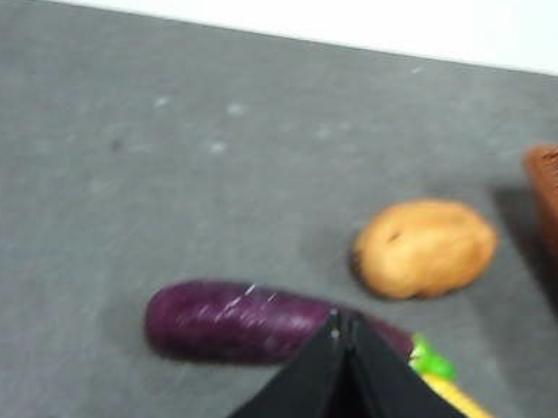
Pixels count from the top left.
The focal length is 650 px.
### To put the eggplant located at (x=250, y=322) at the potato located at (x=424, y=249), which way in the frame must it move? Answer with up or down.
up

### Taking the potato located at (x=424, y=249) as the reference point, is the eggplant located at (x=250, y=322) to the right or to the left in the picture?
left

